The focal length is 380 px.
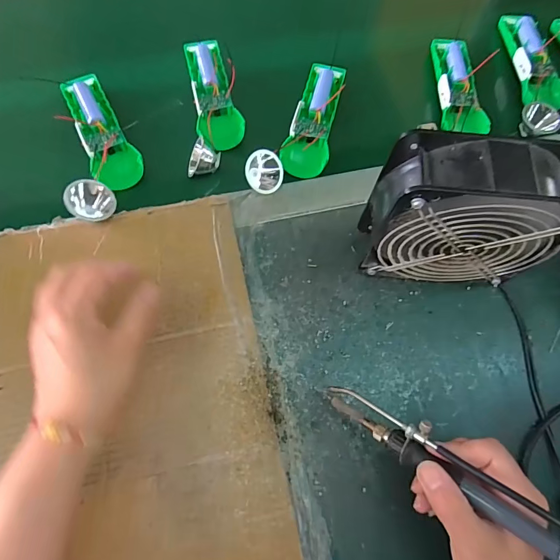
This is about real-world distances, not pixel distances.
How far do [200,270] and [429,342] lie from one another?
0.228 m

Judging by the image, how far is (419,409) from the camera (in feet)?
1.120

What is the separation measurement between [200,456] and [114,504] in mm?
71

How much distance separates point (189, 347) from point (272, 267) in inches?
4.26

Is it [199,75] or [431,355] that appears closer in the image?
[431,355]

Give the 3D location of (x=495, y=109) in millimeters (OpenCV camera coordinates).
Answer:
(275, -218, 492)

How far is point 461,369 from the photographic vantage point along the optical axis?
356 millimetres

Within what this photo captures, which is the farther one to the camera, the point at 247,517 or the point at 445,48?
the point at 445,48

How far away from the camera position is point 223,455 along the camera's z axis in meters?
0.320

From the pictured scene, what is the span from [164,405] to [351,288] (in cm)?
20.2

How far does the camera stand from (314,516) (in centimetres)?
30.8

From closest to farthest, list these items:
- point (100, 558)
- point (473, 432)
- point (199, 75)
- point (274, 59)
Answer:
point (100, 558) < point (473, 432) < point (199, 75) < point (274, 59)

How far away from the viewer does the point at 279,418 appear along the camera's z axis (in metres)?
0.332

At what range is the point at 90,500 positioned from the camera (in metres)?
0.297

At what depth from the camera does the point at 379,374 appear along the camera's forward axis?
35.1cm

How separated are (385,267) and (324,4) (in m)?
0.672

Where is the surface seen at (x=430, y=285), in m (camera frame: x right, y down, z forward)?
(0.148, 0.006, 0.377)

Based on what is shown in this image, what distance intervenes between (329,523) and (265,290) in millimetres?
202

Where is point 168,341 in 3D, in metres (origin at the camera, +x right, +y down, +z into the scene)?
(-0.101, 0.056, 0.346)

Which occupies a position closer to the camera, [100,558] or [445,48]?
[100,558]

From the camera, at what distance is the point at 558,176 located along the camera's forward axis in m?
0.267

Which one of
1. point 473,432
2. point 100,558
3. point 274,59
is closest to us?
point 100,558

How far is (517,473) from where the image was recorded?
246mm
